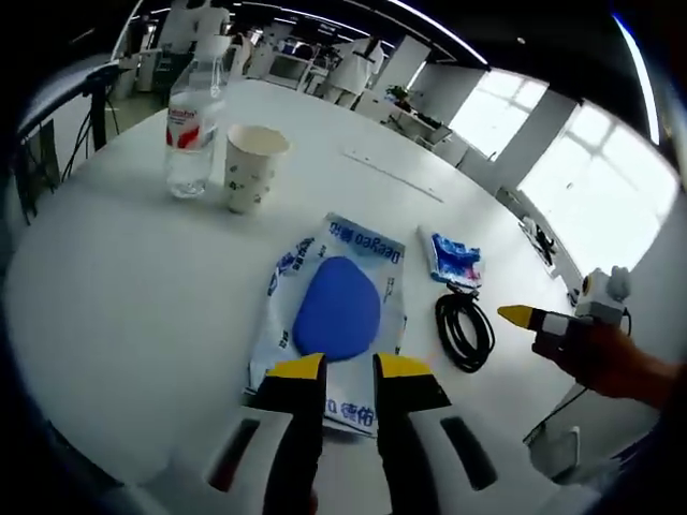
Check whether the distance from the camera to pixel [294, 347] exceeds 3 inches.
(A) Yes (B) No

(A)

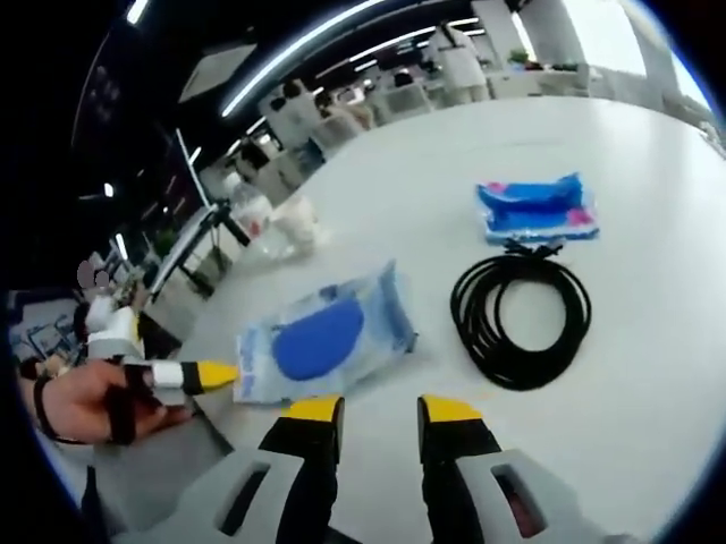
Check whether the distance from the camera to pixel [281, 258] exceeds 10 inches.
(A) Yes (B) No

(A)

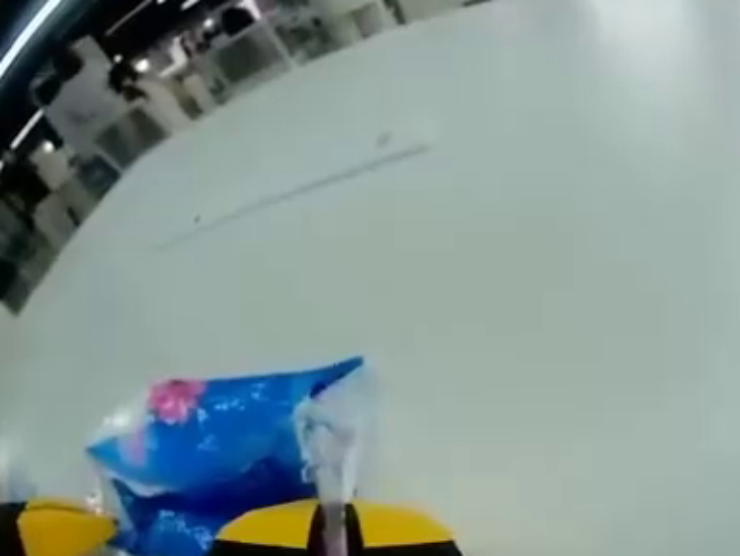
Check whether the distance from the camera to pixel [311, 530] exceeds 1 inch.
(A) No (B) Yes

(B)

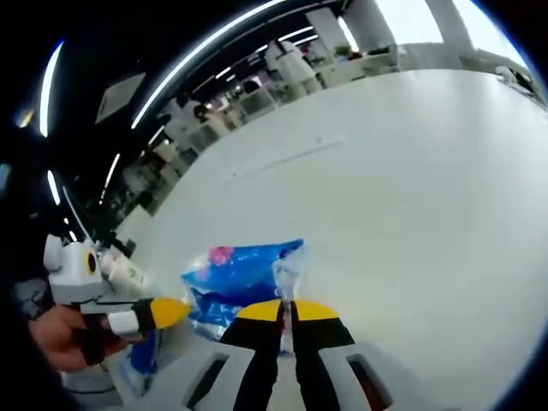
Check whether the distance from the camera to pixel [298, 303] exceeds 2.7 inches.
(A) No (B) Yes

(B)

